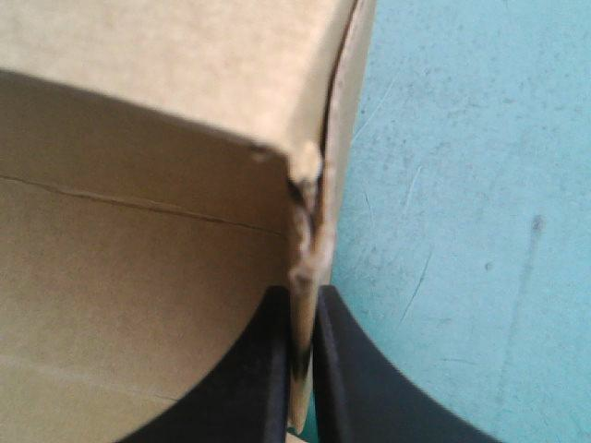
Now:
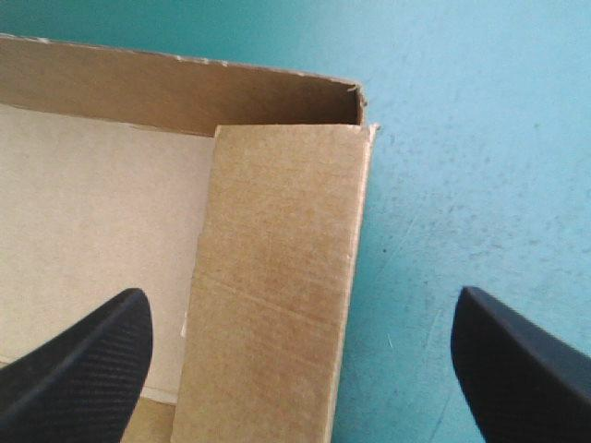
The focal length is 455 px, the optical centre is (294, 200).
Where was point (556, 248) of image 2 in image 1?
[529, 106]
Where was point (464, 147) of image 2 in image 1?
[441, 13]
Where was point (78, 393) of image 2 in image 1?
on the gripper
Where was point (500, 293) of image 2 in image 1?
[476, 149]
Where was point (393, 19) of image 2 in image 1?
out of view
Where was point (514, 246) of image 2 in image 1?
[490, 105]
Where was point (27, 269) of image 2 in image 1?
out of view
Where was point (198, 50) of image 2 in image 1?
out of view
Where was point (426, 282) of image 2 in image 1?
[404, 141]
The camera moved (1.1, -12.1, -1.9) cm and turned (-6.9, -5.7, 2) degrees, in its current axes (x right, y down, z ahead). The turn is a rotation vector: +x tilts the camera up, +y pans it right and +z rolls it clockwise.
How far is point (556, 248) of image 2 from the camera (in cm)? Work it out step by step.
In image 1: (529, 106)
Lens distortion: small
Without the rotation = (529, 106) rotated by (6.9, 5.7, -2) degrees = (595, 29)
Shift in y = 29 - 248 = -219 px
Pixels from centre = 29 - 200 = -171 px
Depth = (focal length * move down - pixels from centre * move ahead) / shift = (455 * (-12.1) - (-171) * (-1.9)) / (-219) = (-5505.5 - 324.9) / (-219) = -5830.4 / (-219) = 26.6 cm
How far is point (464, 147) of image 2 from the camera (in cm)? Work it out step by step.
In image 1: (441, 13)
Lens distortion: small
Without the rotation = (441, 13) rotated by (6.9, 5.7, -2) degrees = (496, -70)
Shift in y = -70 - 147 = -217 px
Pixels from centre = -70 - 200 = -270 px
Depth = (focal length * move down - pixels from centre * move ahead) / shift = (455 * (-12.1) - (-270) * (-1.9)) / (-217) = (-5505.5 - 513) / (-217) = -6018.5 / (-217) = 27.7 cm
